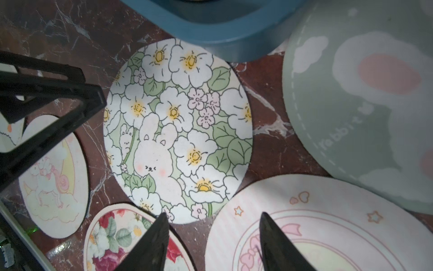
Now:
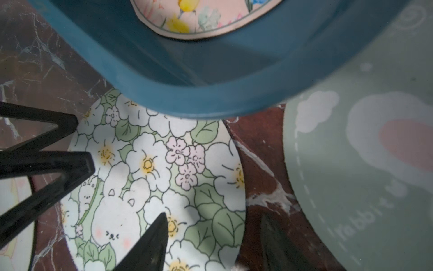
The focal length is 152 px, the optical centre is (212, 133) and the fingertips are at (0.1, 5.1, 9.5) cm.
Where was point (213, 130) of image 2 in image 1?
[226, 78]
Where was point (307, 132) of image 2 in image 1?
[301, 72]
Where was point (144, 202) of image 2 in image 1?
[173, 141]
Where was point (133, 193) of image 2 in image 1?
[164, 136]
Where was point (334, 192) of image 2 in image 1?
[320, 117]
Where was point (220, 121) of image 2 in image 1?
[231, 70]
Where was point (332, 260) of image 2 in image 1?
[316, 165]
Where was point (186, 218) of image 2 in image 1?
[207, 149]
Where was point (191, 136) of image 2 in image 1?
[208, 86]
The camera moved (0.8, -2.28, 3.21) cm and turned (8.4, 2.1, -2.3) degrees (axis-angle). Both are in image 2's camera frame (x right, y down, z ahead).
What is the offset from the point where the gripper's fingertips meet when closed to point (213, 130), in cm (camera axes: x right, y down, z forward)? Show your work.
Same point in image 1: (226, 78)
Lens distortion: small, but non-square pixels can throw off triangulation
Depth ≈ 11.3 cm
Right of the camera = (x − centre x) × depth / focal length = (213 − 212) × 11.3 / 152 = 0.1 cm
Down from the camera = (y − centre y) × depth / focal length = (130 − 133) × 11.3 / 152 = -0.2 cm
From the fingertips = (right, down, depth) − fingertips = (0.1, -0.2, 11.3) − (0.1, 5.1, 9.5) = (0.0, -5.3, 1.8) cm
Would the fingertips close on that exact spot? no
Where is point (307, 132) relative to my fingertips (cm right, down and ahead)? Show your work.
Same point in image 1: (301, 72)
Lens distortion: small, but non-square pixels can throw off triangulation
Depth ≈ 9.3 cm
Right of the camera = (x − centre x) × depth / focal length = (307 − 212) × 9.3 / 152 = 5.8 cm
Down from the camera = (y − centre y) × depth / focal length = (132 − 133) × 9.3 / 152 = -0.1 cm
From the fingertips = (right, down, depth) − fingertips = (5.8, -0.1, 9.3) − (0.1, 5.1, 9.5) = (5.7, -5.2, -0.2) cm
Would the fingertips close on that exact spot? no
